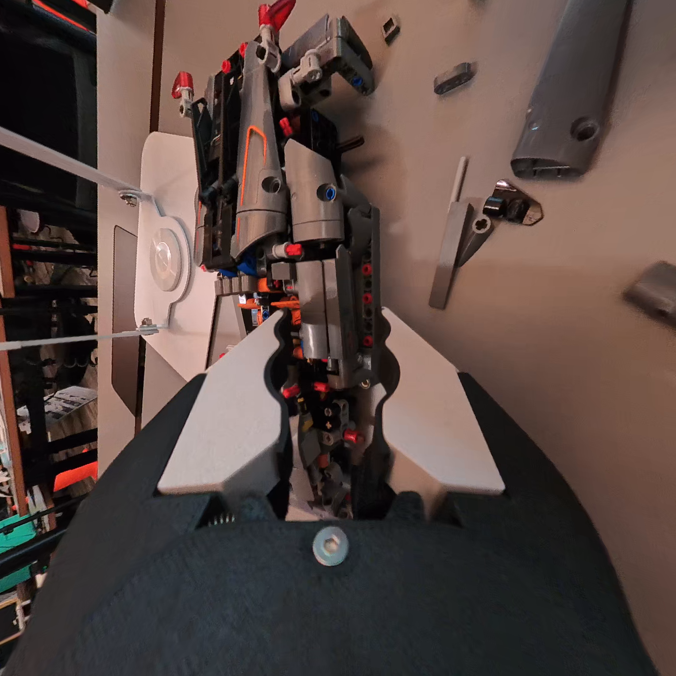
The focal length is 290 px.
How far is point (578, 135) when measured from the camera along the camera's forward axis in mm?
110

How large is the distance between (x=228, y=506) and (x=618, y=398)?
143 mm

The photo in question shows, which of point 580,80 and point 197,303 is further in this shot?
point 197,303

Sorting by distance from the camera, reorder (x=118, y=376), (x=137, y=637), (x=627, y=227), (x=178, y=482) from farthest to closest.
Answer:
(x=118, y=376) > (x=627, y=227) > (x=178, y=482) > (x=137, y=637)

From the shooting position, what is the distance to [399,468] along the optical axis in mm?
68

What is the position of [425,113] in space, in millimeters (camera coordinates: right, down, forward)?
(42, -110, 146)

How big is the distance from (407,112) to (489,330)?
0.12m

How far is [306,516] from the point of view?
225mm

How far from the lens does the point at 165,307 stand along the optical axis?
0.31m

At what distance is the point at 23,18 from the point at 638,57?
1195 mm

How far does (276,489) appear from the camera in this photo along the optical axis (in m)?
0.17

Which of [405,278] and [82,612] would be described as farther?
[405,278]

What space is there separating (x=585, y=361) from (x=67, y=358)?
1.94 m

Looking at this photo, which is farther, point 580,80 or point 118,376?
point 118,376

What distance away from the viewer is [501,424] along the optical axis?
2.99 inches

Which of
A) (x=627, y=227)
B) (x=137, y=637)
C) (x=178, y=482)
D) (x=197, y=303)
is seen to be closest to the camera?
(x=137, y=637)

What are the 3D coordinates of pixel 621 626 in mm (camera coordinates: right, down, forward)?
(42, 43, 44)

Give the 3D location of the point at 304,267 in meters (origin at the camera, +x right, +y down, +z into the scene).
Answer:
(-0.016, -0.033, 0.140)

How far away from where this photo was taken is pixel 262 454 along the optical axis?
0.222ft

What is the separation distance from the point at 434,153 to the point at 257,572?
17.3 centimetres

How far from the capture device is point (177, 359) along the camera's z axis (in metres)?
0.32

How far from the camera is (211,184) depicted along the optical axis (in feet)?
0.51

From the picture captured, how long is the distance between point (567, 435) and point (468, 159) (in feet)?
0.42
